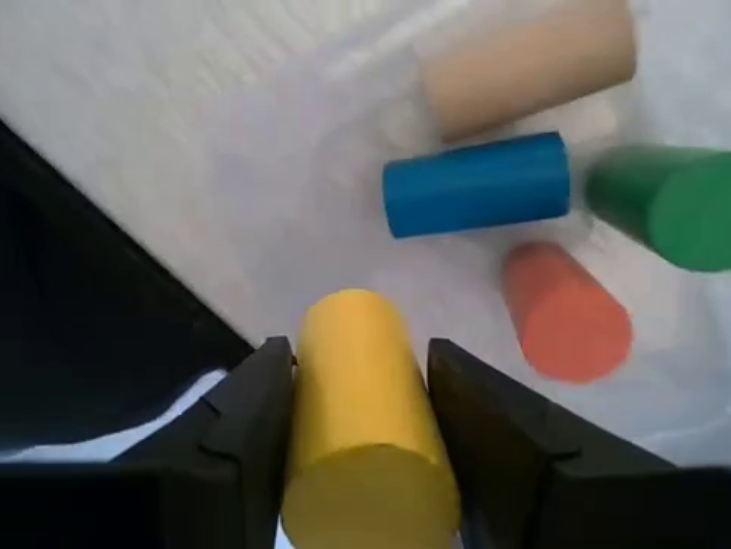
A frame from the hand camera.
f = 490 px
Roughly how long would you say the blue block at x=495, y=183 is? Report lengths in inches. 2.3 inches
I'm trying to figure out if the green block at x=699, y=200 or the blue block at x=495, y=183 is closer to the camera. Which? the green block
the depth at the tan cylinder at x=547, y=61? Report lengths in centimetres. 15.2 centimetres
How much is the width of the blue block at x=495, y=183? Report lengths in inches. 1.1 inches
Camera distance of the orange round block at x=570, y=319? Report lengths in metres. 0.146 metres
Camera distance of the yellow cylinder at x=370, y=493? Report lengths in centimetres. 8.0 centimetres
